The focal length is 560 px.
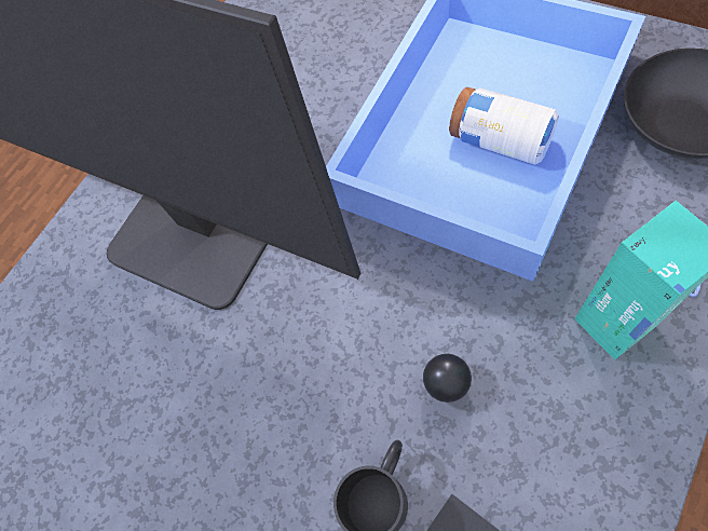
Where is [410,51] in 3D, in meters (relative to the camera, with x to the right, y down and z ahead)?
(0.083, -0.313, 0.832)

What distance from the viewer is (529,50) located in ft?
2.875

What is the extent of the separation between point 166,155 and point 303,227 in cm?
15.5

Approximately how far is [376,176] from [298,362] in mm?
291

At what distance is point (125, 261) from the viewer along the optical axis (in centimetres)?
81.1

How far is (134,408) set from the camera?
2.376ft

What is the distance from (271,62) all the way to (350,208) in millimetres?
446

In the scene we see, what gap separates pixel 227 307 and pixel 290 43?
0.477m

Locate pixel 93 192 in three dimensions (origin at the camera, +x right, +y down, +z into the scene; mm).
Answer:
(-405, -113, 887)

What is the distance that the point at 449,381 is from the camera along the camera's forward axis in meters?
0.624

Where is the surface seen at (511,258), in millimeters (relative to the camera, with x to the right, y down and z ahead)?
(195, -9, 693)

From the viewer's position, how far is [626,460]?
2.005 ft

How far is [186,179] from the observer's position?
60.8 cm

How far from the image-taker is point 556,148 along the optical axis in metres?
0.794

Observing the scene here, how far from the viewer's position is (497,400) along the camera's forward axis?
2.165 feet

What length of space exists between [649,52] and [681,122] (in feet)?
0.449

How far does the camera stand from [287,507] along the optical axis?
64.4cm

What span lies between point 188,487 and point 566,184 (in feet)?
1.929
